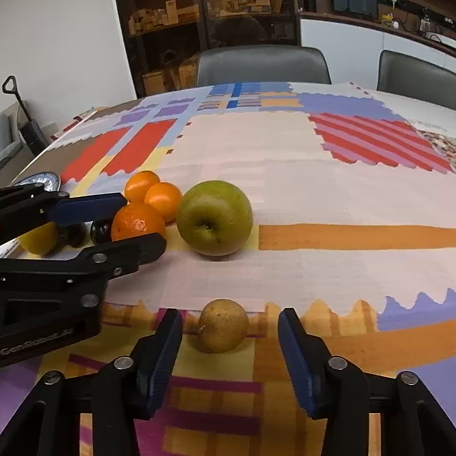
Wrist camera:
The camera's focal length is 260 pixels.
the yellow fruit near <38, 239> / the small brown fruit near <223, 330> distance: 7.0 in.
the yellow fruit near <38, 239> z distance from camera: 6.8 in.
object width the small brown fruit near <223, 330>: 1.0 in.
